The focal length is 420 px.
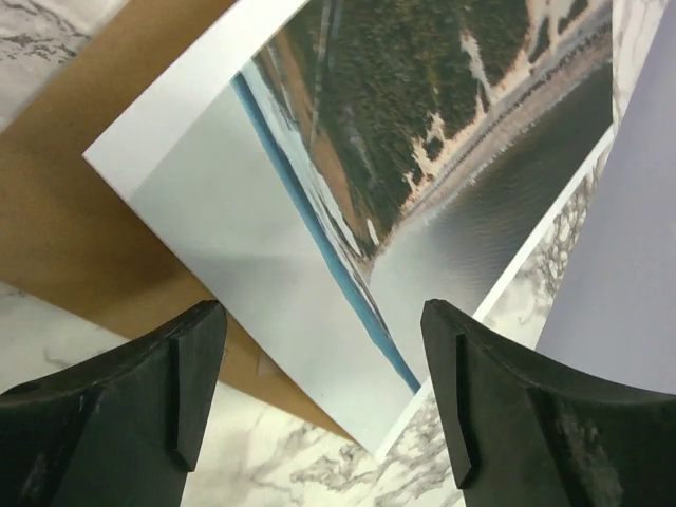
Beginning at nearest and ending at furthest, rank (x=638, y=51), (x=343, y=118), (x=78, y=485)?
(x=78, y=485) < (x=343, y=118) < (x=638, y=51)

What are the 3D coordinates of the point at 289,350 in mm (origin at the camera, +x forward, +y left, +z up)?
(222, 27, -50)

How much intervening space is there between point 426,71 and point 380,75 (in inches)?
1.42

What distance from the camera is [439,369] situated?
0.129 metres

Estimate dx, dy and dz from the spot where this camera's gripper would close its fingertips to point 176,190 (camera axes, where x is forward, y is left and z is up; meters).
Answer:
(0.009, 0.057, 0.045)

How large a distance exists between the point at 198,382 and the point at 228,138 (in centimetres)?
9.5

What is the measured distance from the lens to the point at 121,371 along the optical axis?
84 mm

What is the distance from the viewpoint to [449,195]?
0.279m

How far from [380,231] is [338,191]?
43 millimetres

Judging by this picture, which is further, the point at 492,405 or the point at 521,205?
the point at 521,205

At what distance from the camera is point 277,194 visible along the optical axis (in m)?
0.188

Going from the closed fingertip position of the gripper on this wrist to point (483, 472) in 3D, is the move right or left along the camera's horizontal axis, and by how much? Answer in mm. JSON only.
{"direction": "right", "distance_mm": 38}

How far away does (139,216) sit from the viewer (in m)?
0.152

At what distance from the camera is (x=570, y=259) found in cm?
48.6

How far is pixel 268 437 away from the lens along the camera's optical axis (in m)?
0.236

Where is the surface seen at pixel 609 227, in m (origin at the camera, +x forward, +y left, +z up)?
(0.471, -0.309, 0.032)

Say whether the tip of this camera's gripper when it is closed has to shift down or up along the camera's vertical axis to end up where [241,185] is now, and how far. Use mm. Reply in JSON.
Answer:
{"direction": "up", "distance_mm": 49}

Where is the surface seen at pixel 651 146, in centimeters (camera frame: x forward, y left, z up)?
(45.5, -34.5, 12.2)

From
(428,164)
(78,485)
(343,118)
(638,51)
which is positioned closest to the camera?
(78,485)

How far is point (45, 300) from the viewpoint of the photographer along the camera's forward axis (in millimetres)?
141

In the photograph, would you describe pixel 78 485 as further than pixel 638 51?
No

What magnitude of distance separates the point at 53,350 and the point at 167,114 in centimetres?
9.5

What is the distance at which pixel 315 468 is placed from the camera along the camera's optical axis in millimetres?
273

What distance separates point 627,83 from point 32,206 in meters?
0.543

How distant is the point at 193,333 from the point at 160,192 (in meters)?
0.065

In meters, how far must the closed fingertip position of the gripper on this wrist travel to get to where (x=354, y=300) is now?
0.097

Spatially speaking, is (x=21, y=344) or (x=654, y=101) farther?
(x=654, y=101)
